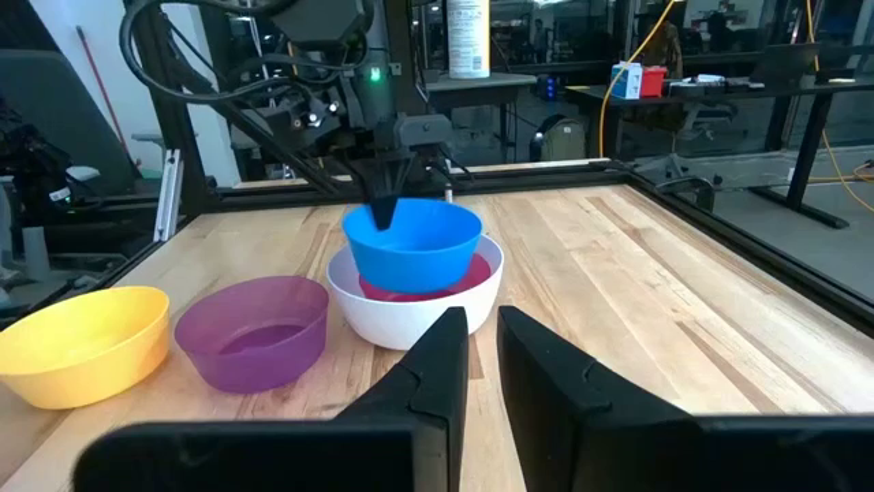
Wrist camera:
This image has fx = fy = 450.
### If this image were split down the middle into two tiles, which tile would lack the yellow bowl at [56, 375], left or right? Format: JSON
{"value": "right"}

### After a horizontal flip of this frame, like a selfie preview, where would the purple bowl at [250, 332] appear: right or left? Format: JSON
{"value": "right"}

